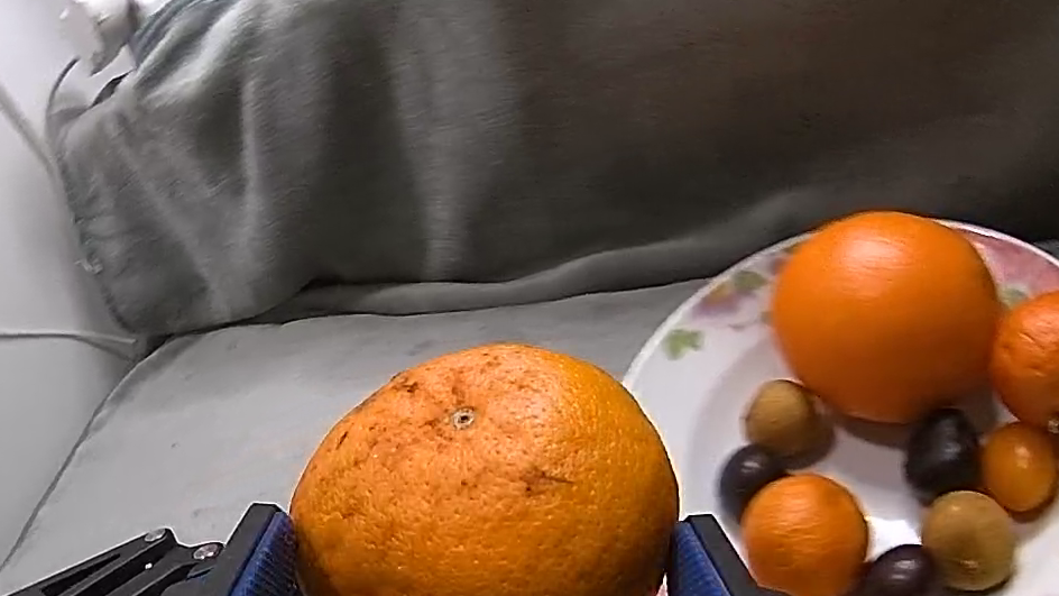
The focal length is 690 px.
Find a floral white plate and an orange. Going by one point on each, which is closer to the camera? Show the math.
Floral white plate: pixel (709, 357), depth ≈ 23.5 cm
Orange: pixel (491, 504), depth ≈ 10.0 cm
Depths: 10.0 < 23.5
Closer to the camera: orange
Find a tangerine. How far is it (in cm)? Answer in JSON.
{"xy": [803, 529], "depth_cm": 15.8}
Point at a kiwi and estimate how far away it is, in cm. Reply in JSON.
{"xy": [965, 529], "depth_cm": 13.9}
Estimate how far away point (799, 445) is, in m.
0.197
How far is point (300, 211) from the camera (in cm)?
36.8
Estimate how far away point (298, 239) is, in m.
0.389
